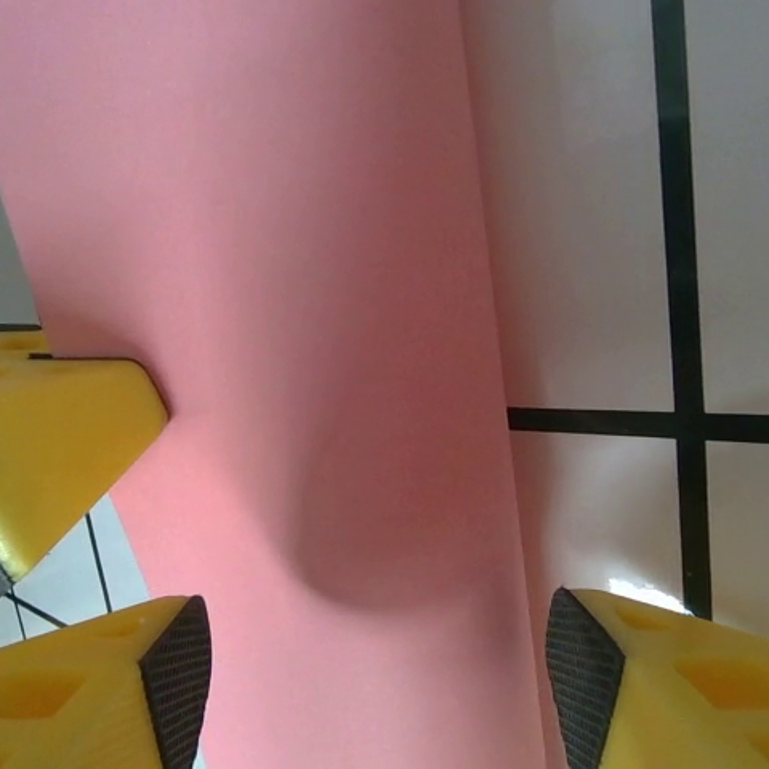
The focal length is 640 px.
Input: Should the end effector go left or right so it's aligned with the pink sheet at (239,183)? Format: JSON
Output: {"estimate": "left"}
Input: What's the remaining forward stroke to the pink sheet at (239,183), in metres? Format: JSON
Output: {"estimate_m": 0.04}
